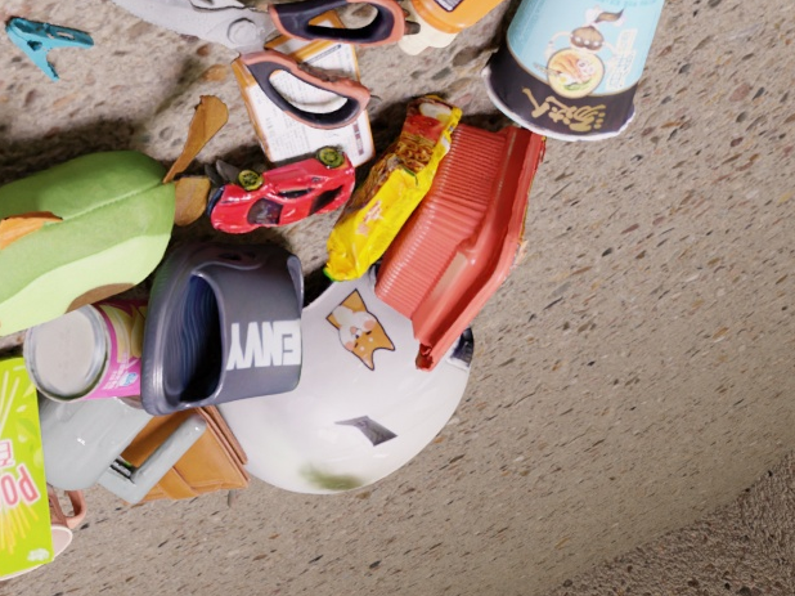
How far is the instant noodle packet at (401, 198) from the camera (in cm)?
87.4
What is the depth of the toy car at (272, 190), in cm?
80.9
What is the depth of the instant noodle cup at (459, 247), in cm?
91.0
